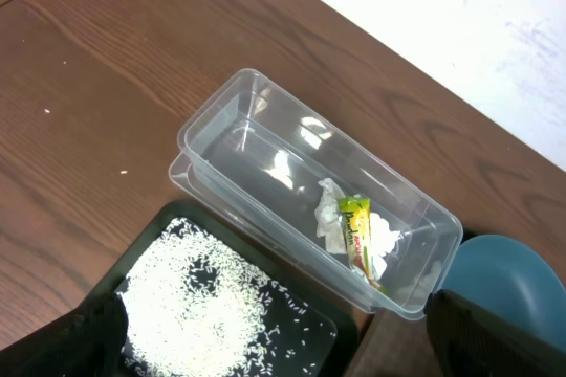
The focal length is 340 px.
### Estimate the straight-line distance from the gripper tips to the black tray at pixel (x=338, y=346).
[A] 61.8cm
[B] 12.4cm
[C] 36.2cm
[D] 21.2cm
C

